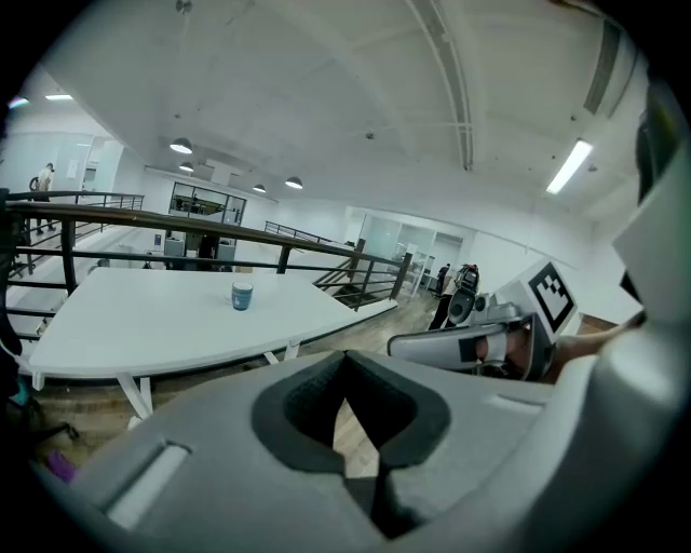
Range to pixel (325, 212) in metres?
5.46

how far pixel (325, 212) from pixel (361, 160)
Measure in metres.
2.10

Is it the case that the cup at (241, 295) lies farther from the camera than pixel (495, 260)? Write 1 for yes and 0 for no.
0

What is the distance between the camera and pixel (379, 223) in metres?
5.61

